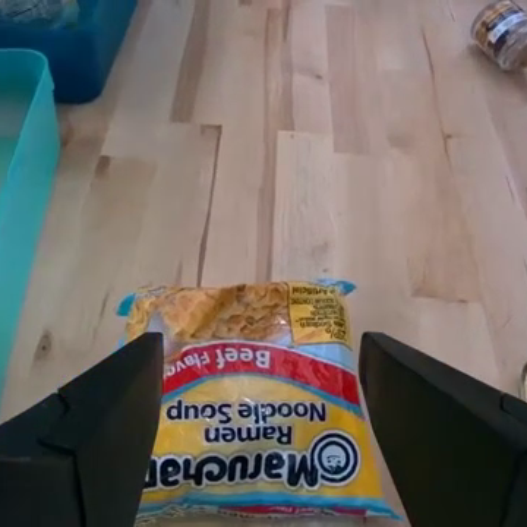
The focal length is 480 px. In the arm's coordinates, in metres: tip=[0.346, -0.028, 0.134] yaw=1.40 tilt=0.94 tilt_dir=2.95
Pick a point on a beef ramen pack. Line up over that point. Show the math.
Beef ramen pack: at (253, 425)
Spot straight below the gripper: (240, 455)
Error right in the image ≈ 0.006 m
Error up in the image ≈ 0.012 m
Image right, in the arm's axes = (cos(yaw), sin(yaw)) = (cos(1.40), sin(1.40)) = (0.170, 0.985)
Image up, in the arm's axes = (-sin(yaw), cos(yaw)) = (-0.985, 0.170)
Move = error right · image right + error up · image up = 0.006 · (0.170, 0.985) + 0.012 · (-0.985, 0.170) = (-0.011, 0.008) m
New position = tip + move = (0.346, -0.028) + (-0.011, 0.008) = (0.335, -0.020) m
Length of the move = √((-0.011)² + 0.008²) = 0.014 m
Lined up before moving (within 0.02 m)? 0.014 < 0.02, so yes
